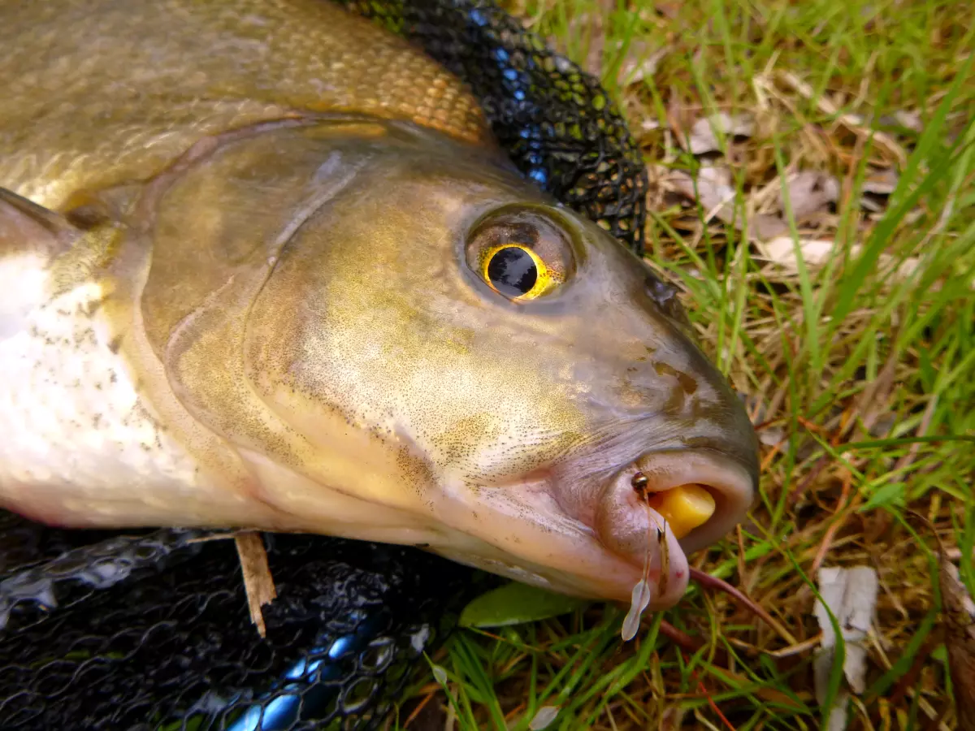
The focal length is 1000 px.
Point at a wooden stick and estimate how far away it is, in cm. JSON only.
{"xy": [255, 575], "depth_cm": 18.2}
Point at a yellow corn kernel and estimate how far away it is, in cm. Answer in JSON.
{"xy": [683, 507], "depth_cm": 15.0}
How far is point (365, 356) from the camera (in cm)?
15.4
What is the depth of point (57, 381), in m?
0.171
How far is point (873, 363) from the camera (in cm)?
23.6
